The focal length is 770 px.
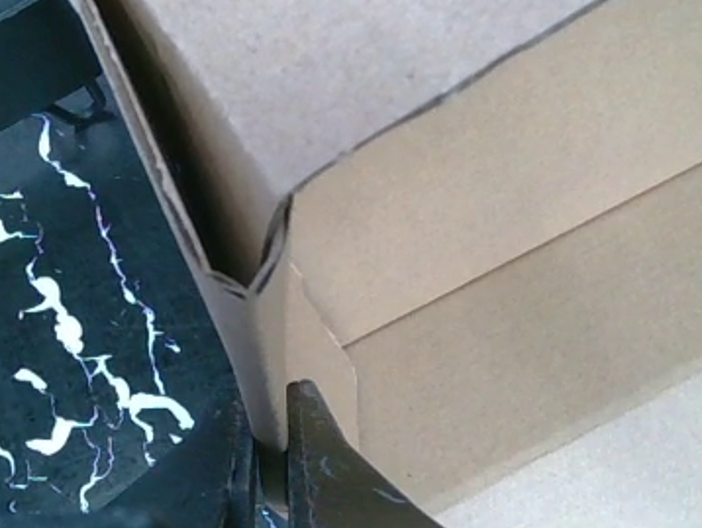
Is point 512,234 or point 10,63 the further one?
point 512,234

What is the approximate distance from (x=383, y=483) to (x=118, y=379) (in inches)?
6.76

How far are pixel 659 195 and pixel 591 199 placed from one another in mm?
28

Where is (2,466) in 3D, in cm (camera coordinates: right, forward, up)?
(-11.2, 23.5, -6.5)

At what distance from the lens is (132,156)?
257mm

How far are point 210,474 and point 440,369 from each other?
16.0 centimetres

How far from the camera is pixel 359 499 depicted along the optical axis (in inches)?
3.34

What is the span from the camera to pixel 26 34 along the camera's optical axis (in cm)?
19.3

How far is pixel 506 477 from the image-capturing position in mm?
237

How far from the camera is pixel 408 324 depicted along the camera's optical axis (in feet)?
0.808

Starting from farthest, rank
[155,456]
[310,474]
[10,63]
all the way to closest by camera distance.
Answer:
[155,456]
[10,63]
[310,474]

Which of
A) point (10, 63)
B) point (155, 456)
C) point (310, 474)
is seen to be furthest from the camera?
point (155, 456)

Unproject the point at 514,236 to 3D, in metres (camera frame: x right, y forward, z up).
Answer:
(0.050, 0.242, 0.008)

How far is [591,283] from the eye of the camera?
0.817ft

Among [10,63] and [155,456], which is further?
[155,456]

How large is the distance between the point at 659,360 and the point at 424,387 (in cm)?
7.5

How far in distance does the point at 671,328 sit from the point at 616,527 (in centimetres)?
6.4

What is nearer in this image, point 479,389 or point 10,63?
point 10,63

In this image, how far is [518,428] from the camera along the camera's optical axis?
240 mm

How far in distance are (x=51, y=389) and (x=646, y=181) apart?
0.662 feet

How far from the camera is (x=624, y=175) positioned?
244 millimetres

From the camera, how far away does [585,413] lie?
242mm

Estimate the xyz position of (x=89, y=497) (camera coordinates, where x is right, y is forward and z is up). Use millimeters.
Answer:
(-84, 235, -75)
